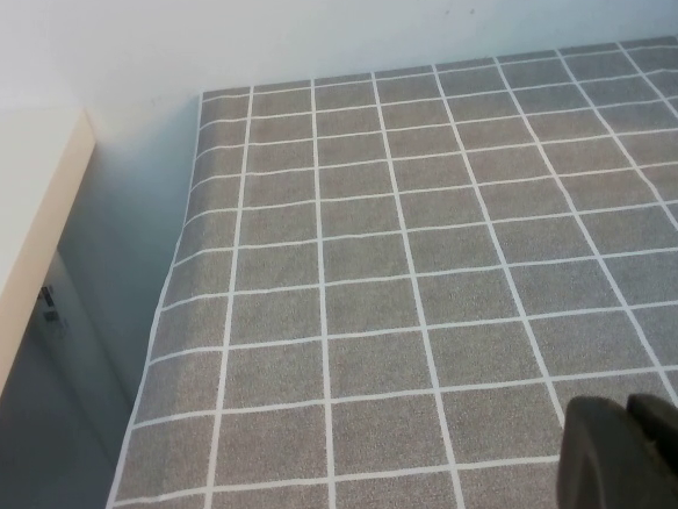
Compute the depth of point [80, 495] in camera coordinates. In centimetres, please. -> It's about 87.6 cm away.
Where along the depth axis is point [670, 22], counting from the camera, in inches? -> Maybe 23.7 in.
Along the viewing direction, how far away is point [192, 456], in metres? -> Roughly 0.310 m.
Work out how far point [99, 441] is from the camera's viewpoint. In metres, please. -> The camera is 0.831 m from point [99, 441].
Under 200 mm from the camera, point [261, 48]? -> no
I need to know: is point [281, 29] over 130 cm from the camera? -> no
